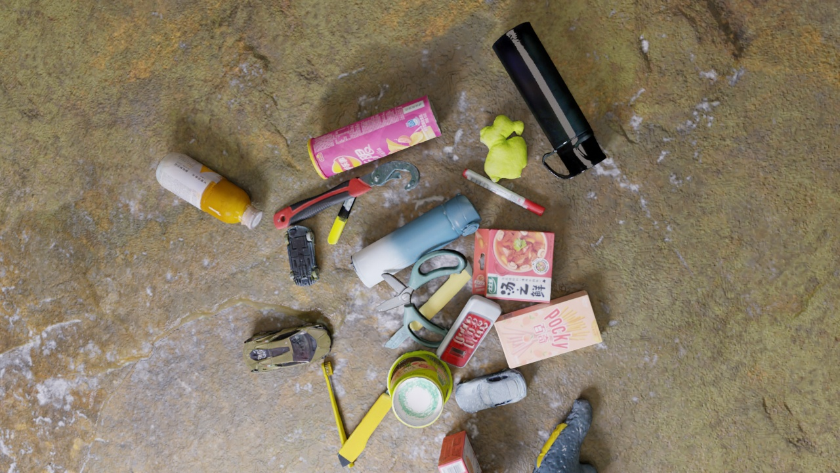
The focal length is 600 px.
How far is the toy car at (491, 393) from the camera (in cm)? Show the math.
Opposite edges: (456, 401), (525, 382)
Physical size parallel to the image plane ≈ 11.9 cm
Size in pixels = √((525 - 456)² + (401 - 382)²) = 72 px
Distance = focal length · physical size / size in pixels = 600 · 11.9 / 72 = 99.2 cm
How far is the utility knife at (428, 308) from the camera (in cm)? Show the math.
Opposite edges: (434, 251), (434, 348)
Physical size parallel to the image plane ≈ 16.3 cm
Size in pixels = 348 - 251 = 97 px
Distance = focal length · physical size / size in pixels = 600 · 16.3 / 97 = 100.8 cm
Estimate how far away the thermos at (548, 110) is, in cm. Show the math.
Opposite edges: (507, 31), (582, 173)
Physical size parallel to the image plane ≈ 25.0 cm
Size in pixels = √((582 - 507)² + (173 - 31)²) = 161 px
Distance = focal length · physical size / size in pixels = 600 · 25.0 / 161 = 93.2 cm
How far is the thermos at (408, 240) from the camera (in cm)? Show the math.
Opposite edges: (357, 275), (474, 208)
Physical size parallel to the image plane ≈ 22.2 cm
Size in pixels = √((474 - 357)² + (275 - 208)²) = 135 px
Distance = focal length · physical size / size in pixels = 600 · 22.2 / 135 = 98.7 cm
